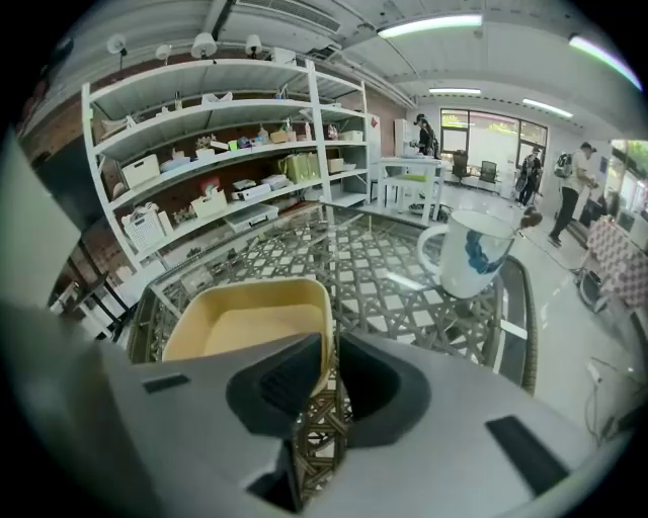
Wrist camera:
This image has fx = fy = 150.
proximity winner pixel (x=453, y=146) vs pixel (x=251, y=218): pixel (x=251, y=218)
distance from camera to pixel (x=351, y=229): 37.1 centimeters
estimated depth of pixel (x=372, y=238): 32.4 centimeters
range pixel (x=258, y=199) to pixel (x=372, y=238): 122.5 centimeters
